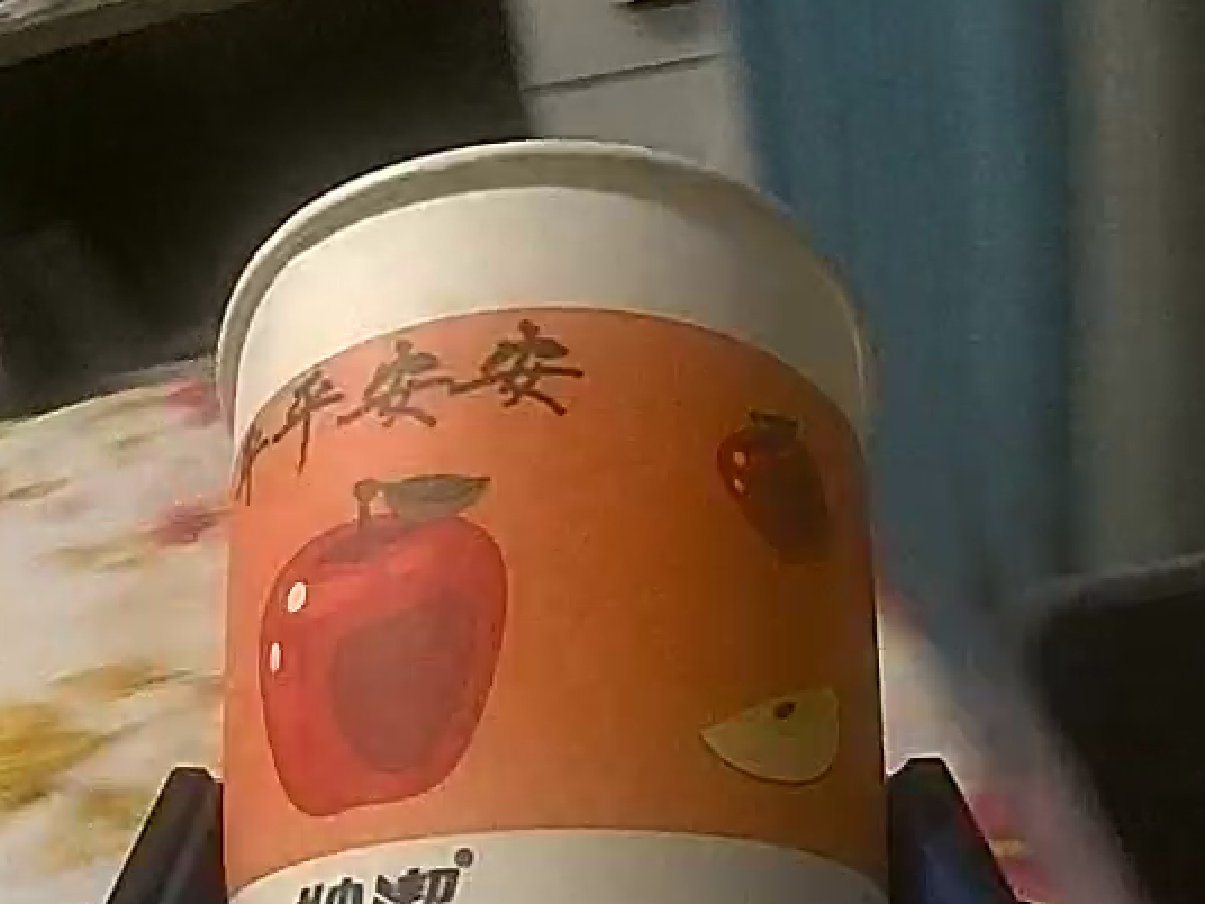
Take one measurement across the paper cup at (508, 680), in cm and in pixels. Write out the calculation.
Real size ~ 5.3 cm
Edge pixels: (223, 688), (875, 672)
Size in the image = sqrt((875 - 223)**2 + (688 - 672)**2) = 652 px
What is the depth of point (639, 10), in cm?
138.1
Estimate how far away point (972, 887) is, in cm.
9.5
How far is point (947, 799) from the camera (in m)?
0.109
